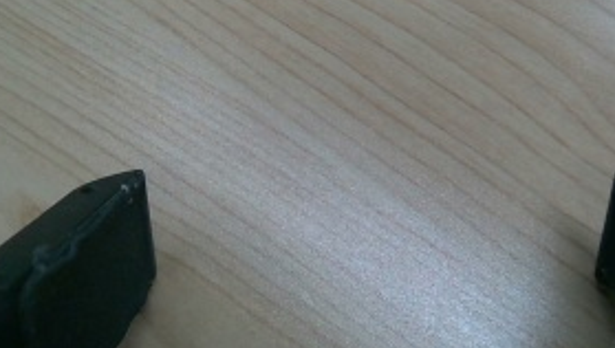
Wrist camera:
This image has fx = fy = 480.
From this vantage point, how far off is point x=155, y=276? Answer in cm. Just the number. 10.1
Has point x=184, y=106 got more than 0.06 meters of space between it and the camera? yes
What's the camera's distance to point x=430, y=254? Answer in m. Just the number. 0.100
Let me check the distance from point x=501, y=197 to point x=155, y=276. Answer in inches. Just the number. 3.0
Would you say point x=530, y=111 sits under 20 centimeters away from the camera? yes
